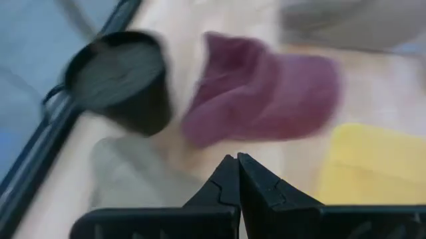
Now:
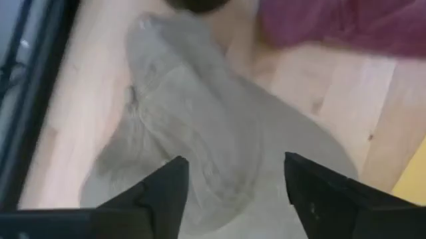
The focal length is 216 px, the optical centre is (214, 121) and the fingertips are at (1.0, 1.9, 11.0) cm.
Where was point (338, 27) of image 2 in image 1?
[235, 126]
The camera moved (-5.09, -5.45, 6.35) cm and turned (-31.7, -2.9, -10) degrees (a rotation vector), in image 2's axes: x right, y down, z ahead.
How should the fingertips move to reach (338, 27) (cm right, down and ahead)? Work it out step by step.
Match in image 1: (235, 126)
Lens distortion: small
Corrected for the turn = (235, 126) rotated by (31.7, 2.9, 10) degrees = (261, 0)
Parallax in x = 261 - 338 = -77 px
Pixels from centre = 261 - 214 = 47 px
Depth = (focal length × move right - pixels from centre × move ahead) / parallax = (216 × (-5.09) - 47 × 6.35) / (-77) = (-1099.44 - 298.45) / (-77) = -1397.89 / (-77) = 18.2 cm
Right of the camera ≈ 10.6 cm
Down from the camera ≈ -8.0 cm
Offset = (right, down, depth) - fingertips = (10.6, -8.0, 18.2) - (1.0, 1.9, 11.0) = (9.6, -9.9, 7.2) cm
If I closed now, would that point be between the fingertips? no
